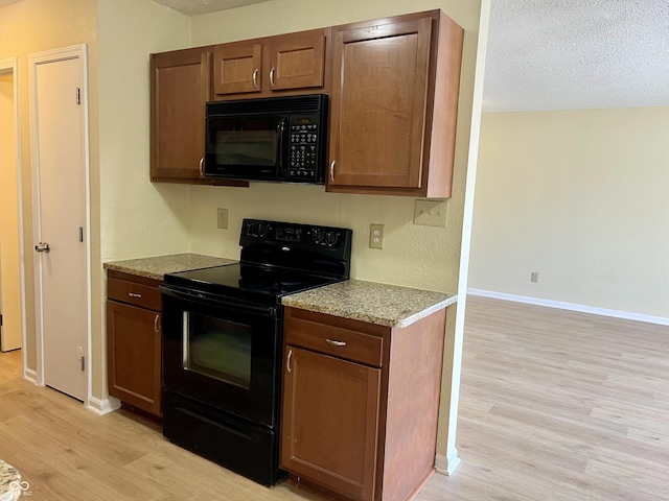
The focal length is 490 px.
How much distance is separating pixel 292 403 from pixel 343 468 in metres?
0.33

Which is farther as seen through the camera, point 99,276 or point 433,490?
point 99,276

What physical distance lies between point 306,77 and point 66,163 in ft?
5.07

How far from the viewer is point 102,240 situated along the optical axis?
8.93 ft

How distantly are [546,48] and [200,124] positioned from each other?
2.39 meters

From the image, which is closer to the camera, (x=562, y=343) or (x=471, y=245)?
(x=562, y=343)

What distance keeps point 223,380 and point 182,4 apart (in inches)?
84.0

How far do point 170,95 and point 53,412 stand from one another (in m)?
1.94

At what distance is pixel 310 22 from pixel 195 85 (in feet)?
2.29

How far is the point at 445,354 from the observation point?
2312mm

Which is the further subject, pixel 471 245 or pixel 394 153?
pixel 471 245

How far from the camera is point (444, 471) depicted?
2.38m

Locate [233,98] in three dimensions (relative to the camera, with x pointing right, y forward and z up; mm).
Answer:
(-520, 2521, 784)

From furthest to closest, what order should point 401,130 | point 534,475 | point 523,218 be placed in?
point 523,218 > point 534,475 > point 401,130

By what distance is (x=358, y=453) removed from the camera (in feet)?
6.34

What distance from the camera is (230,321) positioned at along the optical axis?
223cm

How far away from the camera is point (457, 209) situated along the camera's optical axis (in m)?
2.25

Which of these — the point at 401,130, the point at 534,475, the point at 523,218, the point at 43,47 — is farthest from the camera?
the point at 523,218

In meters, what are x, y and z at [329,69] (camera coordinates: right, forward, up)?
(-0.02, 2.20, 0.81)

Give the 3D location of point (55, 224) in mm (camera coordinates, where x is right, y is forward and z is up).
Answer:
(-1663, 2922, 153)

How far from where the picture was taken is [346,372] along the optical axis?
1.93 meters

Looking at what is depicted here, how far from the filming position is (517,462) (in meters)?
2.53

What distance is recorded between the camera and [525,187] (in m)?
6.06
